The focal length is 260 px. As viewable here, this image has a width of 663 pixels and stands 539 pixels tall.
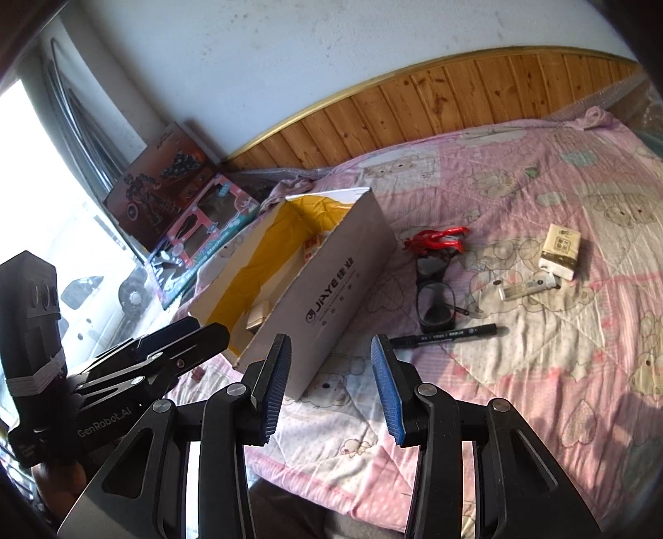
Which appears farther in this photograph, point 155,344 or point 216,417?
point 155,344

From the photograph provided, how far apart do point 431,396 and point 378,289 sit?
1.044 feet

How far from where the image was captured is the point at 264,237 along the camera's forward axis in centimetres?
50.3

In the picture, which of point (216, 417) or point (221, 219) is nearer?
point (216, 417)

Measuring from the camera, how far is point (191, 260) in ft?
2.528

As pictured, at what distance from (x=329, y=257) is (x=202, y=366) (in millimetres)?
395

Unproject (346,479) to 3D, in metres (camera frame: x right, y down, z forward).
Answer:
(0.020, 0.228, 0.218)

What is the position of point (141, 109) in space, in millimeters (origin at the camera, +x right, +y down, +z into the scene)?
(-805, -710, 697)

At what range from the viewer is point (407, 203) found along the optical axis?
0.490 metres

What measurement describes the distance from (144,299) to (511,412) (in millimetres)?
4985

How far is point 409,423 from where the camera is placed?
0.068 meters

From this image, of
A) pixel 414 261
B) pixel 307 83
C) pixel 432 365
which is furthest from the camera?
pixel 307 83

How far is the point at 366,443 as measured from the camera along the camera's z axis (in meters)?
0.241

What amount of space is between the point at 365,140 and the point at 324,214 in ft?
1.241

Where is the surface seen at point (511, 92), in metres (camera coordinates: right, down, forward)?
(0.471, -0.470, 0.398)

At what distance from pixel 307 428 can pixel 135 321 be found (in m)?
4.766

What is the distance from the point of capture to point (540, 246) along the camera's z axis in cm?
26.9

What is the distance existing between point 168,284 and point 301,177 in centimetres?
59.8

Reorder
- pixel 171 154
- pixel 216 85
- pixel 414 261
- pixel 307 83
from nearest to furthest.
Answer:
1. pixel 414 261
2. pixel 307 83
3. pixel 216 85
4. pixel 171 154

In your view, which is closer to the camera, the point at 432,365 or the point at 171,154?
the point at 432,365

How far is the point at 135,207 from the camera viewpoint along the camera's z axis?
774 mm

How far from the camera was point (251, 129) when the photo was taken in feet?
2.551

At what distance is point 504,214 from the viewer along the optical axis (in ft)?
1.113
